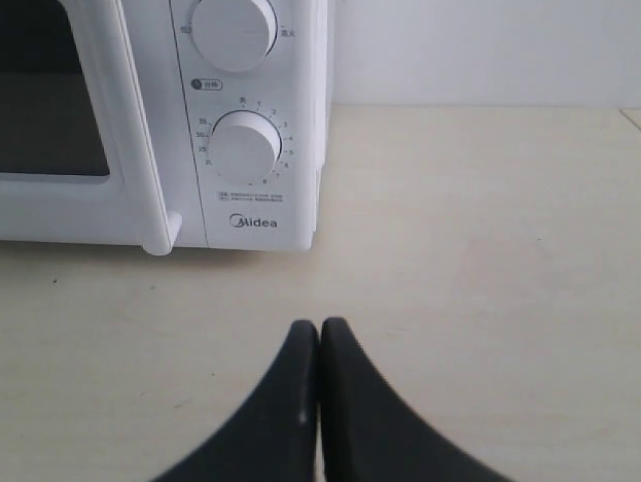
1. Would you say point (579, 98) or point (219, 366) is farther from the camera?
point (579, 98)
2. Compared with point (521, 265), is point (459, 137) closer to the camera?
no
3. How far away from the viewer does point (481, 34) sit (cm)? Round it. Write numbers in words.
fifty-seven centimetres
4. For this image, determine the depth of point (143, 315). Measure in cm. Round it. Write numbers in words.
thirty-six centimetres
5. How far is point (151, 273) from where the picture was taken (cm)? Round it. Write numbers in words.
thirty-nine centimetres
